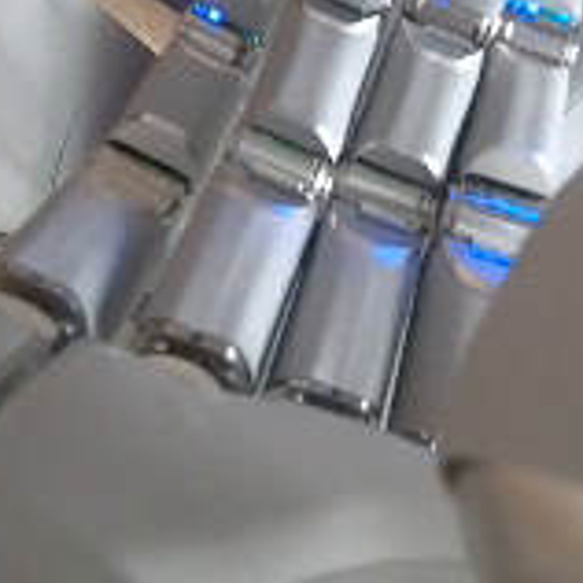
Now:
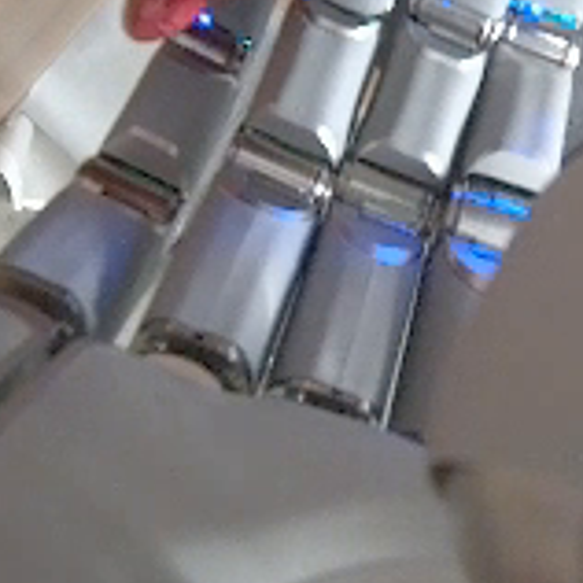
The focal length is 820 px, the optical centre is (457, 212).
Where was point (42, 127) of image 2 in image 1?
out of view
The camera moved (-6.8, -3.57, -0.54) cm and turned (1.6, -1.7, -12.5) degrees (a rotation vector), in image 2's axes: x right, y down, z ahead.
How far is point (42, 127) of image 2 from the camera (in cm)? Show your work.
Match in image 1: out of view, so can't triangulate
Depth: about 57.8 cm
